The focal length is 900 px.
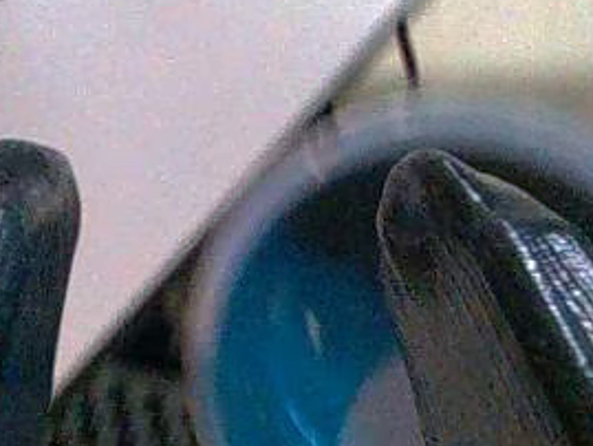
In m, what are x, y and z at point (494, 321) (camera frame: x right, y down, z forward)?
(0.015, 0.008, 0.077)

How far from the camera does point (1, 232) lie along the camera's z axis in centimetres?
7.5

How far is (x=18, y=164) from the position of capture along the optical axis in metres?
0.087

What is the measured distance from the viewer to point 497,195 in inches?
3.51

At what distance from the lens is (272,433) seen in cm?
15.7

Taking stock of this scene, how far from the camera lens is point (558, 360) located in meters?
0.070

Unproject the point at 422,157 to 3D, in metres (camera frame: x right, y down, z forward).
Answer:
(0.014, -0.007, 0.104)

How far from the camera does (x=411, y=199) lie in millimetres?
99

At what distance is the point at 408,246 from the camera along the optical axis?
3.96 inches

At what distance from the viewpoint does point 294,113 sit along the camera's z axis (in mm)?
605

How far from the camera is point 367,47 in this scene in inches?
26.49
